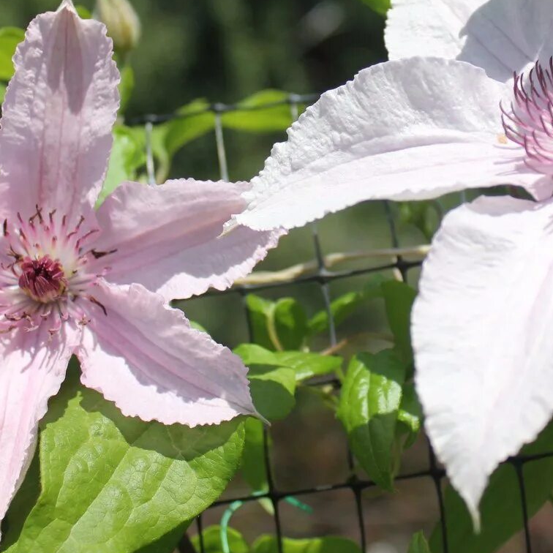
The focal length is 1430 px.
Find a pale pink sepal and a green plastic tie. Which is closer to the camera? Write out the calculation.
Pale pink sepal: at (513, 320), depth: about 26.2 cm
Green plastic tie: at (235, 509), depth: about 37.9 cm
Comparison: 26.2 < 37.9
Closer to the camera: pale pink sepal
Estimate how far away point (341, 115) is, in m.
0.29
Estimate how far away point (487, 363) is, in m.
0.26
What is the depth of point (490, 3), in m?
0.32
